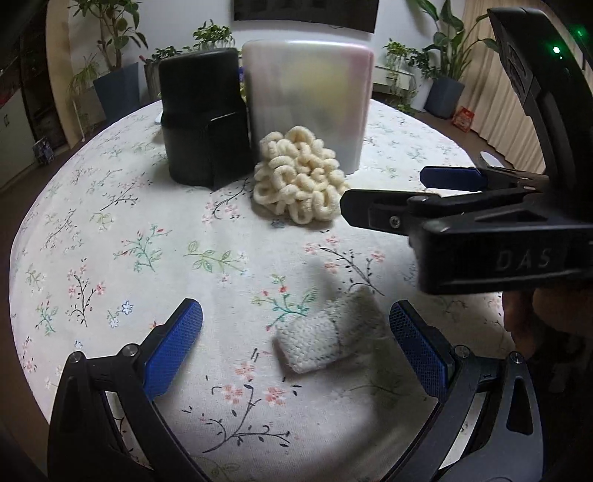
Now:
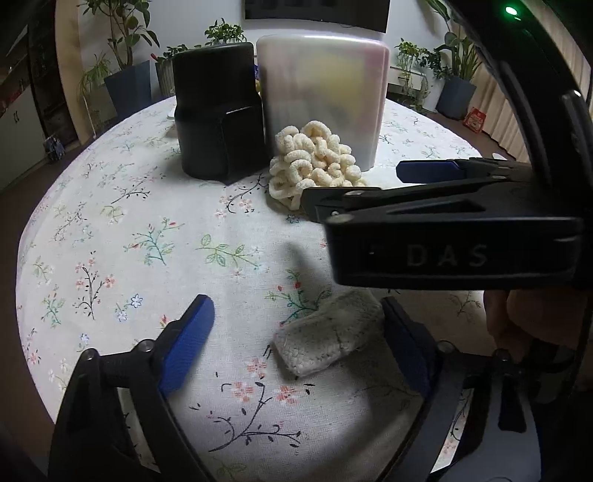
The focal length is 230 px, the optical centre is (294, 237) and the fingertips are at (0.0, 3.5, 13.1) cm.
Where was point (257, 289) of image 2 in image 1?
[244, 294]
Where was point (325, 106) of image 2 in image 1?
[310, 111]
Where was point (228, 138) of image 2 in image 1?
[214, 144]
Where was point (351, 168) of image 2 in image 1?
[334, 172]
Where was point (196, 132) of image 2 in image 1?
[182, 139]
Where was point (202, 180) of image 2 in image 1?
[189, 185]
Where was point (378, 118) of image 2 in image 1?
[362, 121]
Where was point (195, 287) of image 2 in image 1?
[183, 292]
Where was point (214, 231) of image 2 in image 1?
[201, 238]
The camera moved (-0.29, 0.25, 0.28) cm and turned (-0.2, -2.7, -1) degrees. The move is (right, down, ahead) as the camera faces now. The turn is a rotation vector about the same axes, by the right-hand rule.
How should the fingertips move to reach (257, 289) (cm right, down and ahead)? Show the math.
In image 1: (244, 294)
Lens distortion: small
Corrected for the turn = (244, 294) rotated by (0.2, 2.7, 1) degrees = (254, 292)
Disparity in x = 254 − 257 = -3 px, too small to triangulate
Depth ≈ 12.6 cm
Right of the camera ≈ -2.1 cm
Down from the camera ≈ 3.0 cm
From the fingertips = (right, down, depth) − fingertips = (-2.1, 3.0, 12.6) − (0.0, 3.5, 13.1) = (-2.1, -0.5, -0.5) cm
Would closing now pinch that exact spot? maybe
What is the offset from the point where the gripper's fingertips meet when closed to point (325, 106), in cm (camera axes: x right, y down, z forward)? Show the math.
In image 1: (310, 111)
Lens distortion: too large to triangulate
Depth ≈ 15.2 cm
Right of the camera ≈ 2.4 cm
Down from the camera ≈ -9.8 cm
From the fingertips = (right, down, depth) − fingertips = (2.4, -9.8, 15.2) − (0.0, 3.5, 13.1) = (2.4, -13.3, 2.1) cm
Would closing now pinch that exact spot? no
